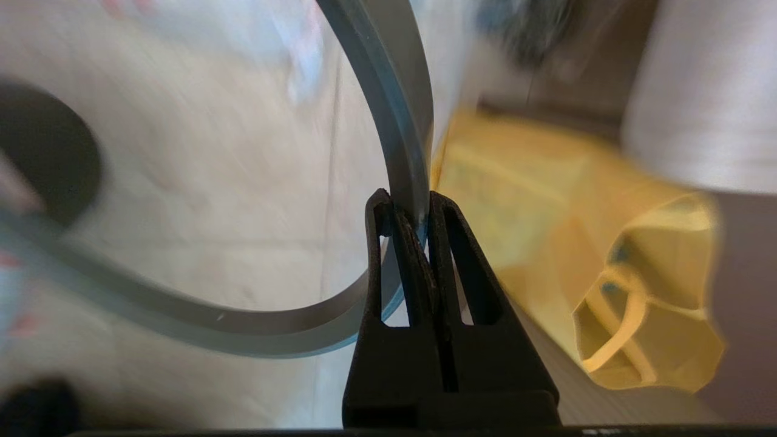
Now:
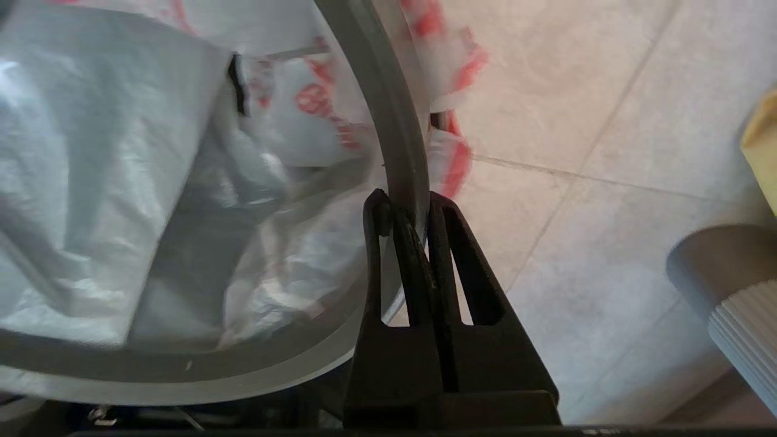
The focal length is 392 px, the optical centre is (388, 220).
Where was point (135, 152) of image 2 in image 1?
out of view
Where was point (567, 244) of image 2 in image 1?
hidden
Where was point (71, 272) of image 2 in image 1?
out of view
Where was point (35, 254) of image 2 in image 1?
out of view
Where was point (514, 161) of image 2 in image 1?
[272, 245]
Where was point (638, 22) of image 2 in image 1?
[315, 139]
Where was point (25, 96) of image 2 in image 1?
out of view
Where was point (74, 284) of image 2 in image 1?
out of view
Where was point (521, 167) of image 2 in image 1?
[280, 249]
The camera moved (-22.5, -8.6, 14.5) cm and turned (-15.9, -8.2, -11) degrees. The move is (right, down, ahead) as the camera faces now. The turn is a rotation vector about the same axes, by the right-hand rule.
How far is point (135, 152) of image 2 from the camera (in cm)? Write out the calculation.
Match in image 1: out of view, so can't triangulate
Depth by eye: about 18.8 cm
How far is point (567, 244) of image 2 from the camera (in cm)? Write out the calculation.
Match in image 1: hidden, so can't triangulate
Depth by eye: about 53.8 cm
